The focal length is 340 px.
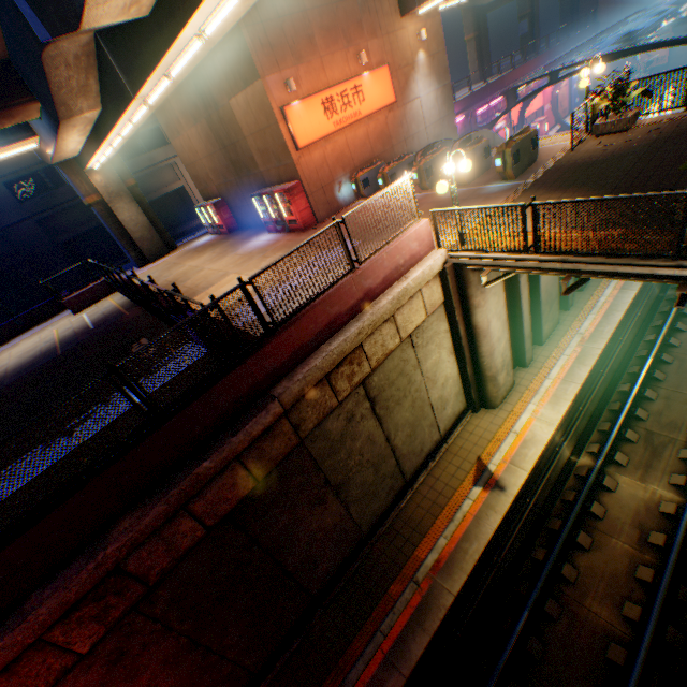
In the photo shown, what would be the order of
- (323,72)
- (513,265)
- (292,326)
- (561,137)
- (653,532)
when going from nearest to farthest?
(292,326)
(513,265)
(653,532)
(561,137)
(323,72)

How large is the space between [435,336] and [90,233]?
36.6 metres

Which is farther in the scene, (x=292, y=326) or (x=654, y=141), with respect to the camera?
(x=654, y=141)

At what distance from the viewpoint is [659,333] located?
13.6m

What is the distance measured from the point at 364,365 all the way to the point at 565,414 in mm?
7720

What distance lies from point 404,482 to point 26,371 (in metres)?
15.7

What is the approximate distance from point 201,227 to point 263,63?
22.1 meters

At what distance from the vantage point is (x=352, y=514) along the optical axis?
9.46 m

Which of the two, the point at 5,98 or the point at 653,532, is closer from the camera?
the point at 653,532

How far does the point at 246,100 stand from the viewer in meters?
14.5

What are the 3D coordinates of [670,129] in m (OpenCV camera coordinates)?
(9.93, -6.51, 10.44)

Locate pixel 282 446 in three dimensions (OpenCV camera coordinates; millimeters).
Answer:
(-1286, 2173, 7281)

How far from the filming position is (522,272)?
817 cm

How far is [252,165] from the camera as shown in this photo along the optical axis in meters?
17.1

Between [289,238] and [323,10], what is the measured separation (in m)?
9.18

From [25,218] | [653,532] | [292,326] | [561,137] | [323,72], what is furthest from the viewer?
[25,218]

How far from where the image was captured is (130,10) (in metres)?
6.58

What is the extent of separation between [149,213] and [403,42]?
724 inches

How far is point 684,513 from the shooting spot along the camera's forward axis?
8.84 metres

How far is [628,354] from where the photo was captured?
45.2ft

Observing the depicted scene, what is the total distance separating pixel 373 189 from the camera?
1705 cm

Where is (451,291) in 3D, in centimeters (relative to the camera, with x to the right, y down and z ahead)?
(303, -146, 963)

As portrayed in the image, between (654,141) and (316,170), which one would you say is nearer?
(654,141)
